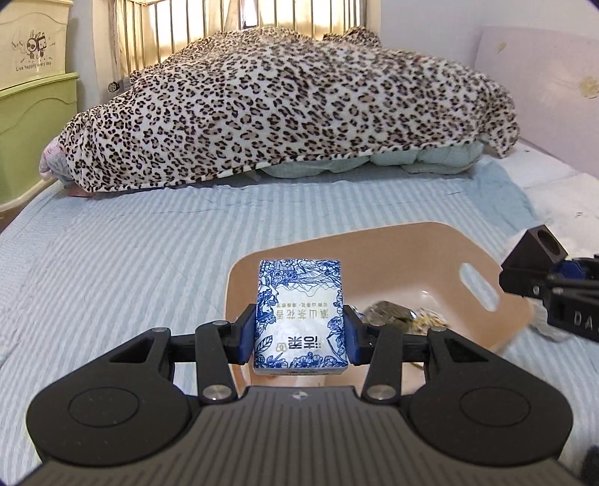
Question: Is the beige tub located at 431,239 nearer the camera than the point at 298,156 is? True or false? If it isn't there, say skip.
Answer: true

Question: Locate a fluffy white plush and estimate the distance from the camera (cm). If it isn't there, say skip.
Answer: skip

